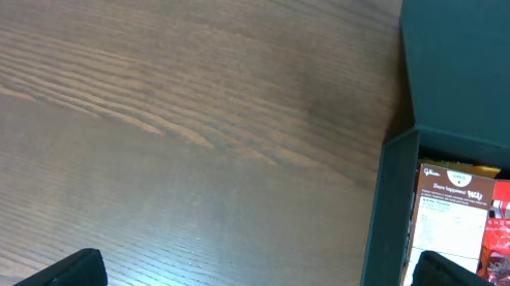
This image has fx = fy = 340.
The along-axis distance from the fingertips to the box at (496,80) works out to 28cm.
The side-to-side move that centers the gripper on the box at (496,80) is 25cm right.
